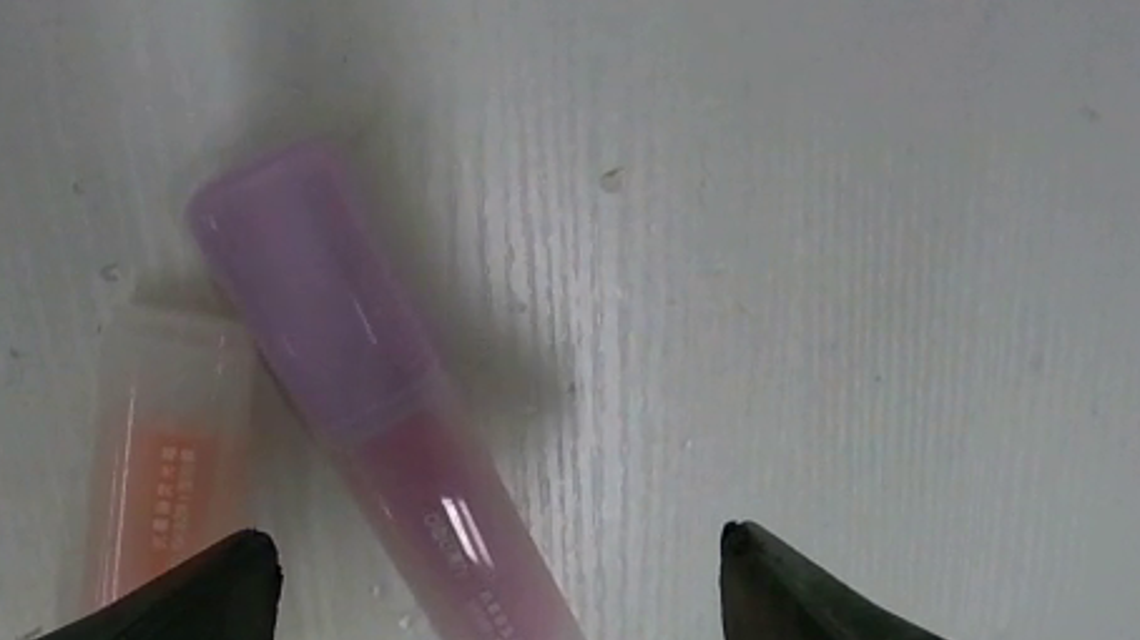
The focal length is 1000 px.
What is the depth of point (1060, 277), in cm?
20.5
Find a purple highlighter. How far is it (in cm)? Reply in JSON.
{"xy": [387, 427], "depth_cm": 16.4}
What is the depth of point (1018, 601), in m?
0.229
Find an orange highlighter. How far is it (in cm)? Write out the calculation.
Pixel: (164, 478)
Edges: (95, 450), (246, 460)
Size in the image = sqrt((246 - 95)^2 + (460 - 450)^2) = 151 px
Physical size ≈ 2.5 cm
Depth = focal length * physical size / size in the image = 1000 * 2.5 / 151 = 16.6 cm
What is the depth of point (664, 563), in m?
0.200
